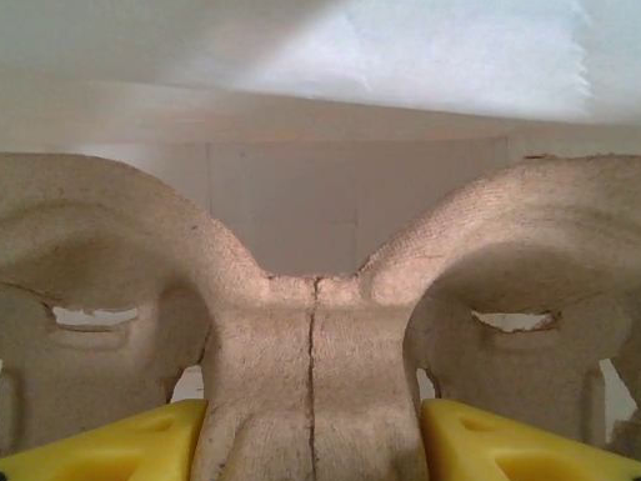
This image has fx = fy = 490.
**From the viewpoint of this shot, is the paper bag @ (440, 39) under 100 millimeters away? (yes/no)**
no

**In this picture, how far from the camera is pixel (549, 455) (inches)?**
Looks like 2.8 inches.

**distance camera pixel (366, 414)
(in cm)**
Its depth is about 7.0 centimeters.

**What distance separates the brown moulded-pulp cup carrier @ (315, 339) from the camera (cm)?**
Looks like 7.3 centimeters.

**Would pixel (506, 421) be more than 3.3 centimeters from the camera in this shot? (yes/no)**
yes

